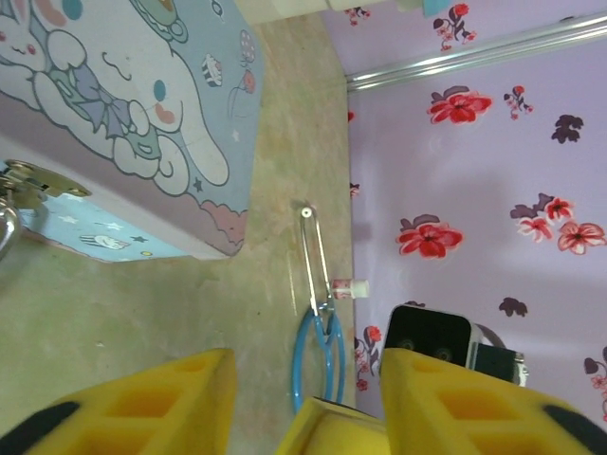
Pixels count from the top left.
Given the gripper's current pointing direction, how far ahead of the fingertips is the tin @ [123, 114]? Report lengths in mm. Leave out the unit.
48

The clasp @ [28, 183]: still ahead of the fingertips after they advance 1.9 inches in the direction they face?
no

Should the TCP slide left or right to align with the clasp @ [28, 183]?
left

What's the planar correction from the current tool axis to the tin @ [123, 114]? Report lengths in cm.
left by 5.8, then up by 4.7

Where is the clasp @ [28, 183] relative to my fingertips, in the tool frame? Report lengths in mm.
left by 78, then up by 33, then forward by 26

